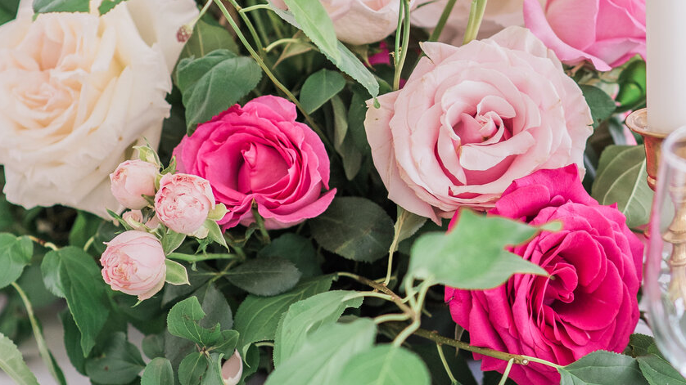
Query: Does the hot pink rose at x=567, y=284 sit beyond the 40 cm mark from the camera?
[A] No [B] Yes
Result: [B]
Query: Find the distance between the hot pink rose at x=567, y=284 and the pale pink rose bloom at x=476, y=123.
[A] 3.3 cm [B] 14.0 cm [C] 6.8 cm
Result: [C]
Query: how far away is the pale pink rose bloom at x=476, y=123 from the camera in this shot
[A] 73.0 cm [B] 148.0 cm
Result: [A]
